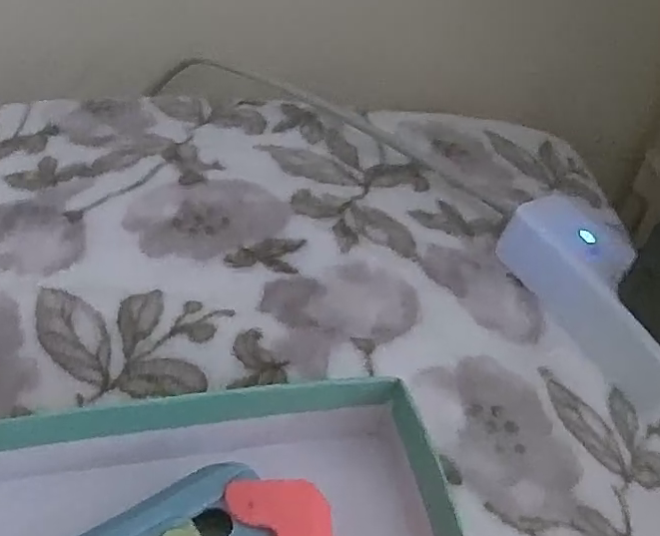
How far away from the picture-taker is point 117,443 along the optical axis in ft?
0.593

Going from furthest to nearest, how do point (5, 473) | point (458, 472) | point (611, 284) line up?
point (611, 284)
point (458, 472)
point (5, 473)

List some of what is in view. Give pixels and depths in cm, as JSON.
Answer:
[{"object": "teal-rimmed box", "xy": [447, 527], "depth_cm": 16.9}, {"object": "blue light", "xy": [588, 237], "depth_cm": 28.4}]

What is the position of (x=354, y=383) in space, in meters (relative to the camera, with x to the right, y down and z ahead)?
(0.008, 0.037, 0.194)

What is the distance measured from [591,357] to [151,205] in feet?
0.712

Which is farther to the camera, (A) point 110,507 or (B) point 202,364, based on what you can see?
(B) point 202,364

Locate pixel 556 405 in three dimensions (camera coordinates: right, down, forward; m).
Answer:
(0.097, 0.051, 0.243)

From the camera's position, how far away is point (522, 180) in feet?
1.203

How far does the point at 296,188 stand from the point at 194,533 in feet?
0.636

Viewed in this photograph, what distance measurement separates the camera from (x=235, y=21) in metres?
0.384

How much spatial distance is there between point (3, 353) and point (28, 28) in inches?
10.08

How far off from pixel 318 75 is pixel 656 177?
0.871ft

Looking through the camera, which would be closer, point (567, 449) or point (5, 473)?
point (5, 473)

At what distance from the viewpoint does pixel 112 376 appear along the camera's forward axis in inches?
8.46

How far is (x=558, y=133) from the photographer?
1.501 feet

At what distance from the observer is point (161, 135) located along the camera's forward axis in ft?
1.104

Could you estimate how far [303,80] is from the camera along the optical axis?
0.416 meters

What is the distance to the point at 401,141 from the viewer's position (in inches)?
14.47
